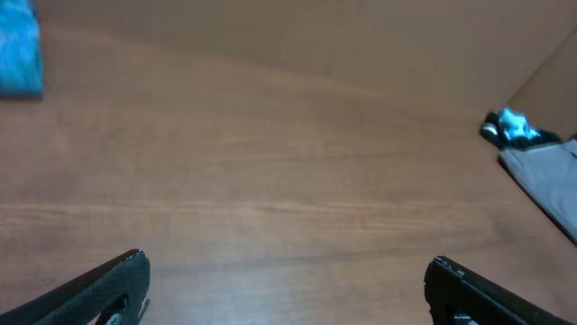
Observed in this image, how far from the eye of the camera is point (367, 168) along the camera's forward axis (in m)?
0.458

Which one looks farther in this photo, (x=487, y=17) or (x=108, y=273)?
(x=487, y=17)

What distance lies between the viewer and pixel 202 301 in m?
0.238

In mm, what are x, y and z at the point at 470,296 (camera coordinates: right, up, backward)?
(46, -34, -73)

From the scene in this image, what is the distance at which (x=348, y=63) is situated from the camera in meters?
0.676

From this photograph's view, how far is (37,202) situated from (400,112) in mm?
650

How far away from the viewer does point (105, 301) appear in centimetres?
7.4

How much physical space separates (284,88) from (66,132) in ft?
1.181

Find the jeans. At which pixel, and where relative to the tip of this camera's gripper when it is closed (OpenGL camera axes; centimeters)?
(18, 49), offset (-29.1, 15.7, -21.8)

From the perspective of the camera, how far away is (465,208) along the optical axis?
46.5 centimetres

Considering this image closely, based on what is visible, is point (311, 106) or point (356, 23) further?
point (356, 23)

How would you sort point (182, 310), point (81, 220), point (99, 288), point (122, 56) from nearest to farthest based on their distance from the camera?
point (99, 288) < point (182, 310) < point (81, 220) < point (122, 56)

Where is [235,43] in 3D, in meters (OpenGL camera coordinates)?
(-0.105, 0.234, -0.572)

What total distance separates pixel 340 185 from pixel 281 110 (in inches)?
6.95

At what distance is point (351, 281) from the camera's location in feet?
0.978

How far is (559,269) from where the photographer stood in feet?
1.398

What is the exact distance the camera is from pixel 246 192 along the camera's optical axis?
0.341 m

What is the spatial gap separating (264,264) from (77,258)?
0.155 m
